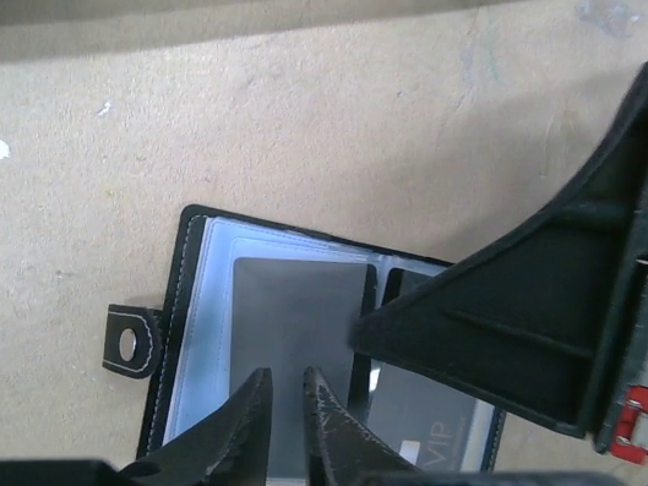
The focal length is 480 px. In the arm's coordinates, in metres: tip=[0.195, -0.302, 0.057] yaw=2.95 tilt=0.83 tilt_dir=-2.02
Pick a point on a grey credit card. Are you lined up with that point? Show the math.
Grey credit card: at (295, 306)
Spot straight below the gripper: (265, 359)
Gap right in the picture ≈ 0.011 m
Gap up in the picture ≈ 0.020 m
Picture right, in the arm's axes = (cos(yaw), sin(yaw)) = (cos(2.95), sin(2.95)) = (-0.982, 0.190)
Picture up, in the arm's axes = (-sin(yaw), cos(yaw)) = (-0.190, -0.982)
Move = gap right × picture right + gap up × picture up = 0.011 × (-0.982, 0.190) + 0.020 × (-0.190, -0.982) = (-0.015, -0.018) m
New position = tip + move = (0.195, -0.302) + (-0.015, -0.018) = (0.180, -0.320) m
Distance to move = √((-0.015)² + (-0.018)²) = 0.023 m
Lined up (within 0.02 m)? 0.023 ≥ 0.02, so no
